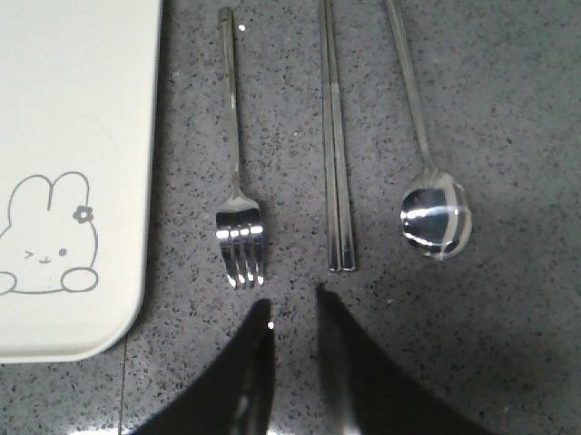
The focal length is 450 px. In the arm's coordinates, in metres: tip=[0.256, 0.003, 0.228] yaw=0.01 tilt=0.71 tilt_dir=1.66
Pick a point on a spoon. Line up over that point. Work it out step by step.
Spoon: pixel (436, 218)
Where the gripper would land: (315, 349)
Error right in the image ≈ 0.066 m
Error up in the image ≈ 0.063 m
Image right, in the arm's axes = (cos(yaw), sin(yaw)) = (cos(0.01), sin(0.01)) = (1.000, 0.010)
Image up, in the arm's axes = (-sin(yaw), cos(yaw)) = (-0.010, 1.000)
Move = error right × image right + error up × image up = 0.066 × (1.000, 0.010) + 0.063 × (-0.010, 1.000) = (0.065, 0.064) m
Goal = tip + move = (0.256, 0.003) + (0.065, 0.064) = (0.321, 0.067) m
Distance to move = √(0.065² + 0.064²) = 0.091 m
Lined up to begin with (within 0.02 m)? 0.091 ≥ 0.02, so no
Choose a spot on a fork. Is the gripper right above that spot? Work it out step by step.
Fork: pixel (241, 227)
Where the gripper would land: (315, 349)
Error right in the image ≈ -0.036 m
Error up in the image ≈ 0.061 m
Image right, in the arm's axes = (cos(yaw), sin(yaw)) = (cos(0.01), sin(0.01)) = (1.000, 0.010)
Image up, in the arm's axes = (-sin(yaw), cos(yaw)) = (-0.010, 1.000)
Move = error right × image right + error up × image up = -0.036 × (1.000, 0.010) + 0.061 × (-0.010, 1.000) = (-0.037, 0.061) m
Goal = tip + move = (0.256, 0.003) + (-0.037, 0.061) = (0.219, 0.064) m
Distance to move = √((-0.037)² + 0.061²) = 0.071 m
Lined up (within 0.02 m)? 0.071 ≥ 0.02, so no
